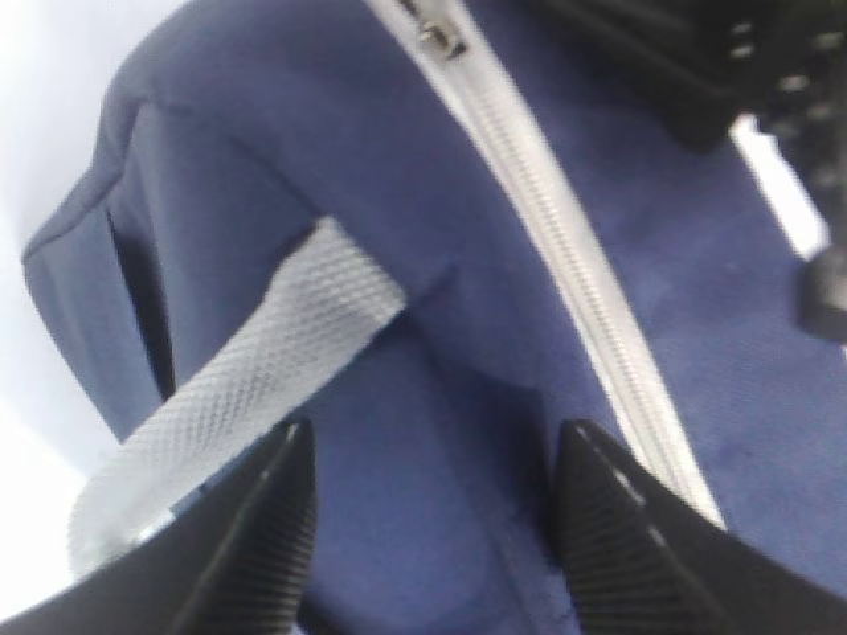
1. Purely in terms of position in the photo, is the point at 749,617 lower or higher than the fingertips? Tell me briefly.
In the photo, the point at 749,617 appears lower than the fingertips.
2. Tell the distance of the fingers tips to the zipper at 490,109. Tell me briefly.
The zipper at 490,109 is located 67 mm from the end effector's fingertips.
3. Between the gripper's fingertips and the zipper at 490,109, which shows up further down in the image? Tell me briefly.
In the image, the gripper's fingertips appear further down.
